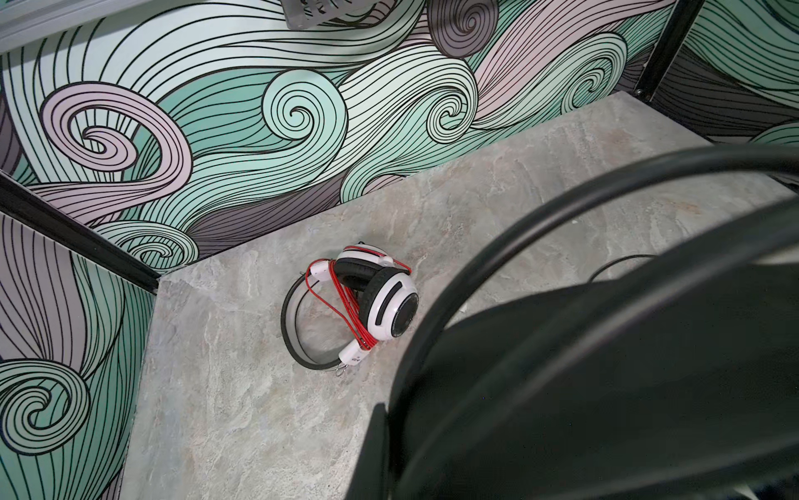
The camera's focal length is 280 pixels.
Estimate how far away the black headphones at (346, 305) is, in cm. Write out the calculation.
True size ≈ 16.2 cm
Edges: (316, 260), (373, 346)
Apparent size = √((373 − 316)² + (346 − 260)²) = 103 px
Distance = focal length × true size ÷ apparent size = 280 × 16.2 ÷ 103 = 44.0 cm
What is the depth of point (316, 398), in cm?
41.8
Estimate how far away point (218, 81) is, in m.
0.423
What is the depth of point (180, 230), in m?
0.578
